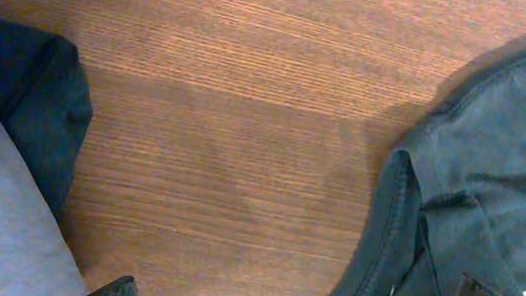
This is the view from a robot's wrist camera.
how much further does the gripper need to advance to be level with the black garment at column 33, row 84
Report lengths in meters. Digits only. 0.101
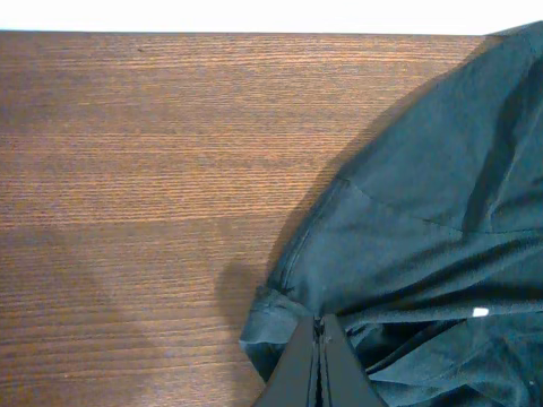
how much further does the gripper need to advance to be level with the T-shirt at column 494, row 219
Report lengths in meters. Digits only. 0.186
